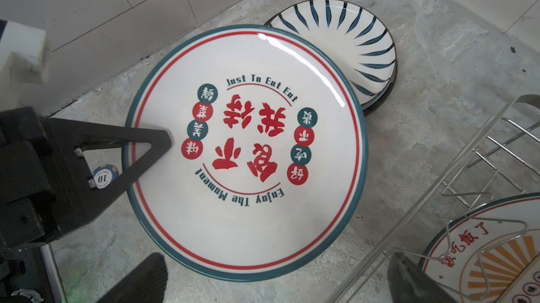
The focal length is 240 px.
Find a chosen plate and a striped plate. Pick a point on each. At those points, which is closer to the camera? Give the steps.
Chosen plate: pixel (246, 199), depth ≈ 21.3 cm
Striped plate: pixel (340, 27), depth ≈ 38.2 cm
Compare the depths: 21.3 < 38.2
Answer: chosen plate
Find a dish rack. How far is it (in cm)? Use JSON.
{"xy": [529, 159], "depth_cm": 31.4}
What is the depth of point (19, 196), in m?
0.13
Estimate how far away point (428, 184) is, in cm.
31.0
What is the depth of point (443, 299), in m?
0.07
